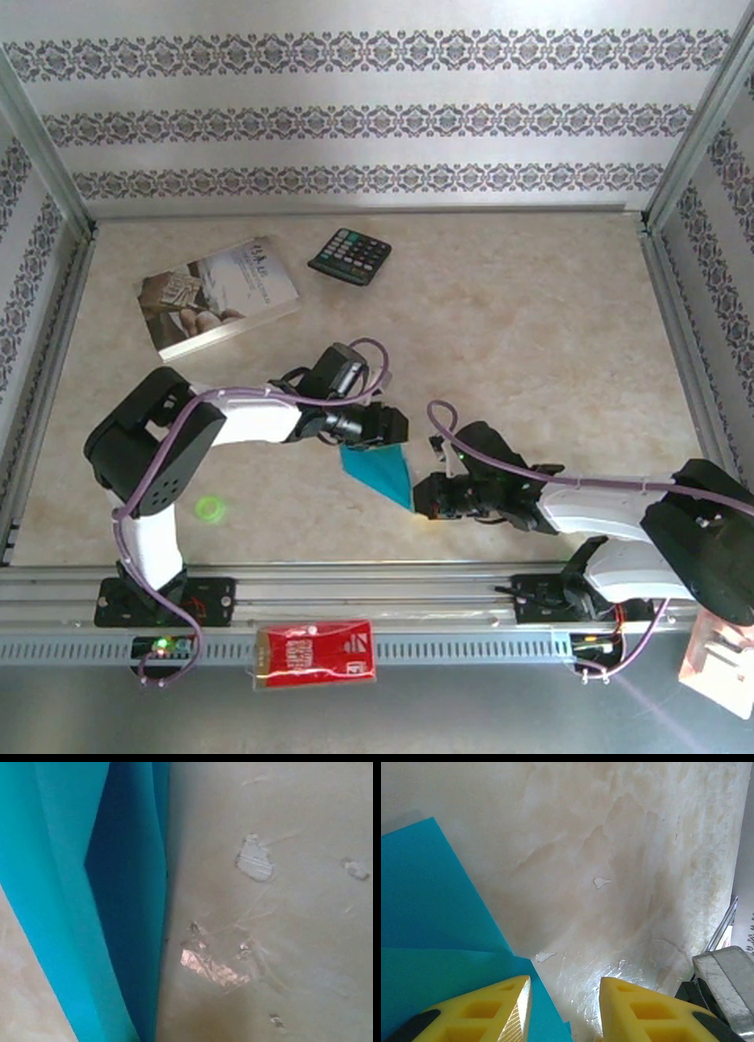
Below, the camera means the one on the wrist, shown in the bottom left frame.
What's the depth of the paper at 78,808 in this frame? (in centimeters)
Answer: 8.3
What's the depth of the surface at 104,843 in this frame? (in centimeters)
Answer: 8.4
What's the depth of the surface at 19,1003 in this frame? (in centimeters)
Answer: 11.9
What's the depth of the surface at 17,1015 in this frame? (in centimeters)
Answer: 12.0
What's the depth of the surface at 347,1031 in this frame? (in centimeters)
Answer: 7.0
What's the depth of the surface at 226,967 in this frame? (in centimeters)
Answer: 8.0
